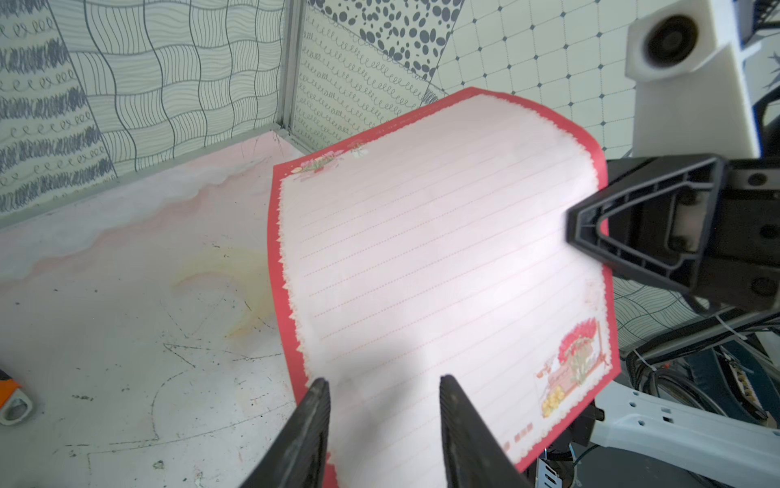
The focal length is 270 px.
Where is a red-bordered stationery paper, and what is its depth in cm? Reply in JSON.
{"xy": [443, 261], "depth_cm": 12.2}
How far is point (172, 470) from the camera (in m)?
0.286
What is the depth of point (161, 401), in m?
0.314
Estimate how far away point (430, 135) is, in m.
0.145
